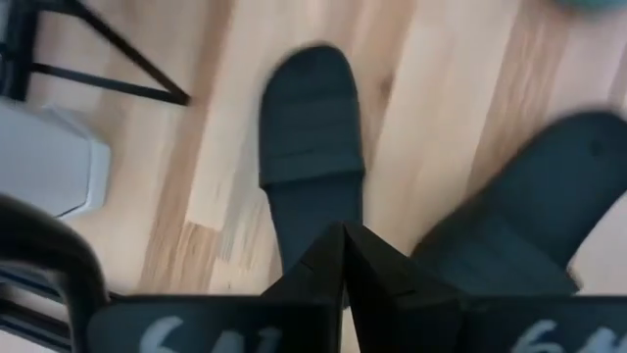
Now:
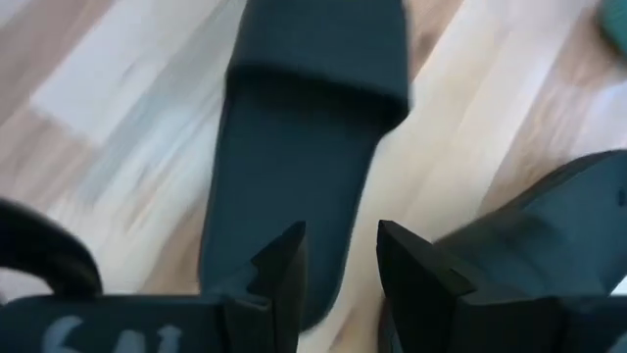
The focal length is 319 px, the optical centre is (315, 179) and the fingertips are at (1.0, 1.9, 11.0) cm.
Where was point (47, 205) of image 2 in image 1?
[211, 269]
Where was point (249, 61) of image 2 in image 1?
[269, 182]
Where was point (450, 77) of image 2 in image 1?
[412, 104]
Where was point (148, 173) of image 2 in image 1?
[247, 237]
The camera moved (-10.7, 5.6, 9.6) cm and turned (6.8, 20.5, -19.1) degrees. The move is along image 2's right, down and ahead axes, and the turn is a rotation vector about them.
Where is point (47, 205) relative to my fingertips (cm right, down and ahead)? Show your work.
In image 1: (211, 269)
Lens distortion: small
Corrected for the turn = (211, 269) rotated by (-6.8, -20.5, 19.1) degrees = (13, 265)
Parallax in y = 265 - 205 = 60 px
Pixels from centre = 265 - 179 = 86 px
Depth = (focal length * move down - pixels from centre * move ahead) / parallax = (319 * 5.6 - 86 * 9.6) / 60 = (1786.4 - 825.6) / 60 = 960.8 / 60 = 16.0 cm
Right of the camera ~ -13.7 cm
Down from the camera ~ 1.3 cm
Offset = (right, down, depth) - fingertips = (-13.7, 1.3, 16.0) - (1.0, 1.9, 11.0) = (-14.7, -0.6, 5.0) cm
If I closed now, would that point be between the fingertips? no
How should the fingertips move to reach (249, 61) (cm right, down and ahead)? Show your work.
In image 1: (269, 182)
Lens distortion: small
Corrected for the turn = (269, 182) rotated by (-6.8, -20.5, 19.1) degrees = (137, 184)
Parallax in y = 184 - 61 = 123 px
Pixels from centre = 184 - 179 = 5 px
Depth = (focal length * move down - pixels from centre * move ahead) / parallax = (319 * 5.6 - 5 * 9.6) / 123 = (1786.4 - 48) / 123 = 1738.4 / 123 = 14.1 cm
Right of the camera = (x - centre x) * depth / focal length = (249 - 315) * 14.1 / 319 = -2.9 cm
Down from the camera = (y - centre y) * depth / focal length = (61 - 179) * 14.1 / 319 = -5.2 cm
Offset = (right, down, depth) - fingertips = (-2.9, -5.2, 14.1) - (1.0, 1.9, 11.0) = (-3.9, -7.1, 3.1) cm
If I closed now, would that point be between the fingertips? no
